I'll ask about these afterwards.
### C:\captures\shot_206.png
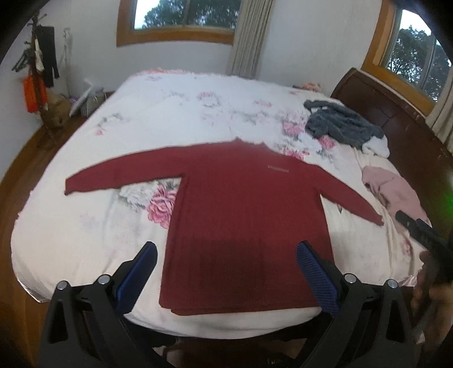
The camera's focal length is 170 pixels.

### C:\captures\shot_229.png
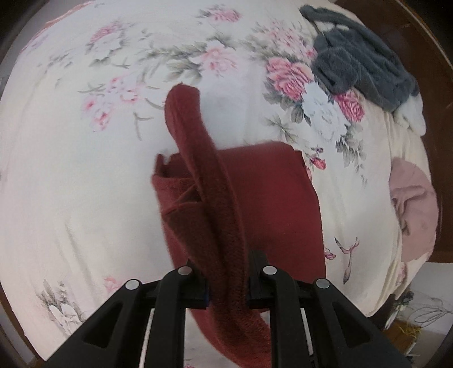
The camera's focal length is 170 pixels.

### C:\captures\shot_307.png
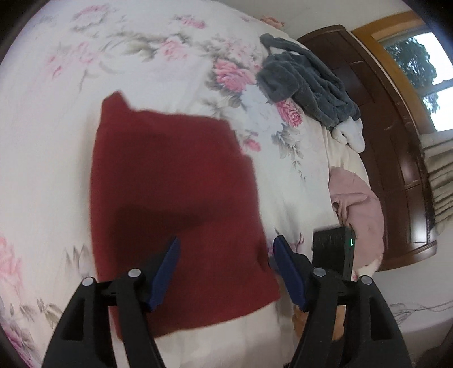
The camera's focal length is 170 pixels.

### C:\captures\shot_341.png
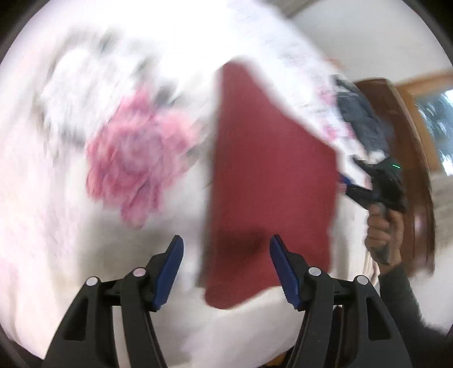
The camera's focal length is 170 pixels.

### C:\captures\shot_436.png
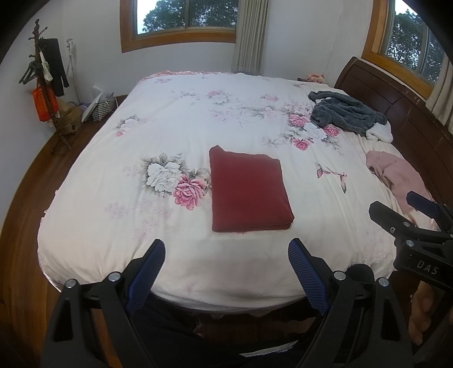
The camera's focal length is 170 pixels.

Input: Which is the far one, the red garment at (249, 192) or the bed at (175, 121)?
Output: the bed
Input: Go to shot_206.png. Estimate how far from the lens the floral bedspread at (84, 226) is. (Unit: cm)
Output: 35.8 cm
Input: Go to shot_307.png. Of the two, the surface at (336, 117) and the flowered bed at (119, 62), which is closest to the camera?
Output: the flowered bed at (119, 62)
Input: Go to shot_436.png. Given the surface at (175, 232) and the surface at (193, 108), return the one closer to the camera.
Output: the surface at (175, 232)
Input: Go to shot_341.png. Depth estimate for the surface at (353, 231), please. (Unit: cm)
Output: 47.8 cm
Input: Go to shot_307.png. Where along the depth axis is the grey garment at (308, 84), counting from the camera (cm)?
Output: 50.6 cm
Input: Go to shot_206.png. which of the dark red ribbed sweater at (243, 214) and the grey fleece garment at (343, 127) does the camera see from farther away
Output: the grey fleece garment
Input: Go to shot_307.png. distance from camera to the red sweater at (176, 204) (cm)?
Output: 21.9 cm
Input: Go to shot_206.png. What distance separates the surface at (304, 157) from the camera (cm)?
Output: 71.0 cm
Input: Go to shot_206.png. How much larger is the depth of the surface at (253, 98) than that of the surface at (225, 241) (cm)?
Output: 65.2 cm
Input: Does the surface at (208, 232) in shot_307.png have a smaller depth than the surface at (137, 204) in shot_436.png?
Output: yes
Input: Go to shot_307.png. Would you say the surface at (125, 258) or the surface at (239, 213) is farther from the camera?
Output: the surface at (239, 213)
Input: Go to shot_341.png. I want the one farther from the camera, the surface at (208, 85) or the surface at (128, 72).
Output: the surface at (208, 85)
